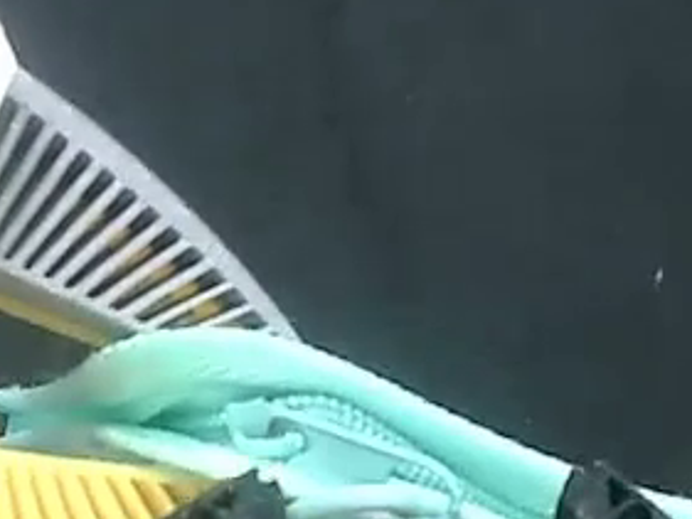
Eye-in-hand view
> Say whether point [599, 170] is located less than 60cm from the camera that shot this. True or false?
True.
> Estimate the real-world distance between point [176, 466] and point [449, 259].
25cm.
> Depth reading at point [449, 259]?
39cm.
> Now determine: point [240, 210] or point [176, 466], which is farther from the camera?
Point [240, 210].
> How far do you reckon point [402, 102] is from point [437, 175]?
3cm.
